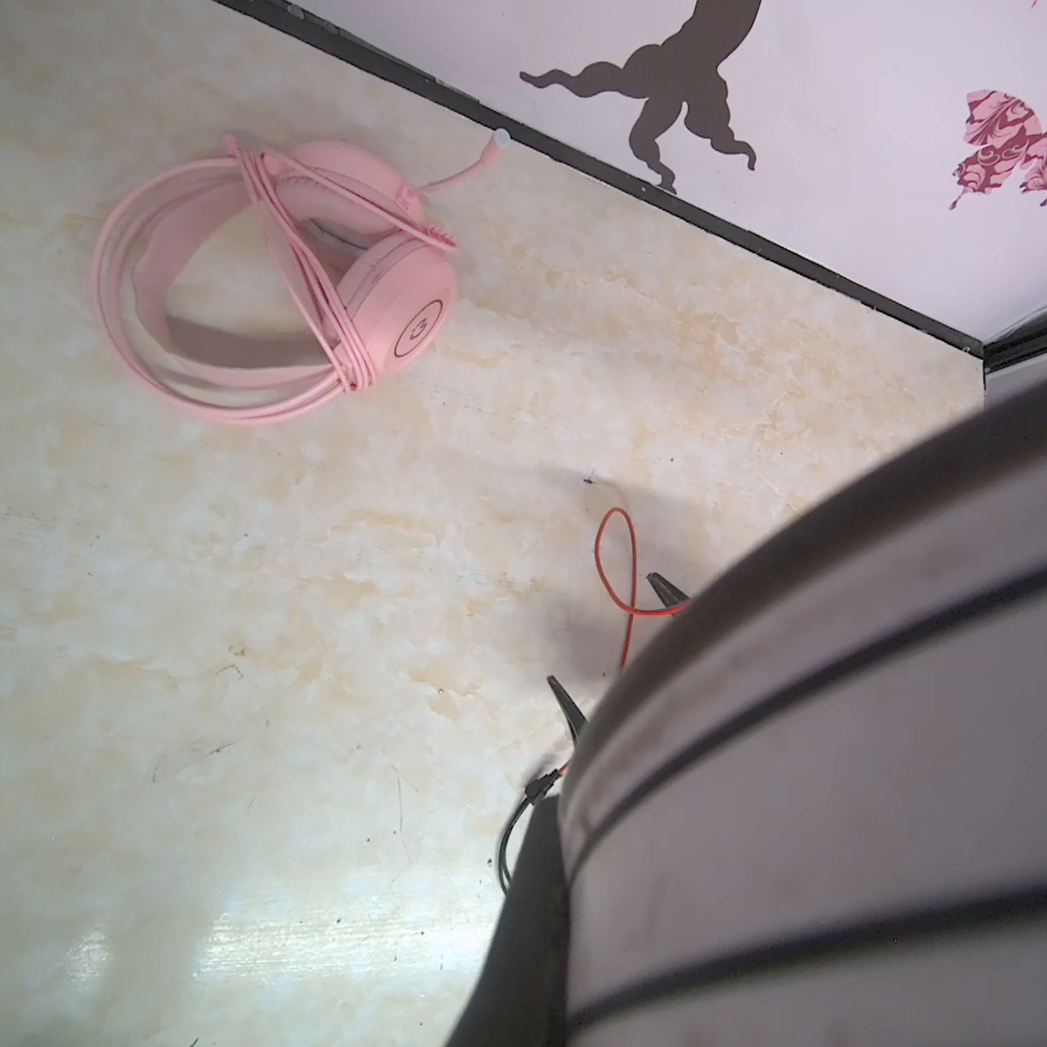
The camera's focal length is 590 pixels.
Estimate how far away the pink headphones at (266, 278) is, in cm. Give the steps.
Real span ≈ 24.6 cm
Edges: (90, 282), (454, 275)
Span in the image = √((454 − 90)² + (282 − 275)²) = 364 px
Depth = focal length × real span / span in the image = 590 × 24.6 / 364 = 39.9 cm
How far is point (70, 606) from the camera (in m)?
0.368
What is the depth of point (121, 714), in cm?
37.0
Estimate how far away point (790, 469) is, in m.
0.634
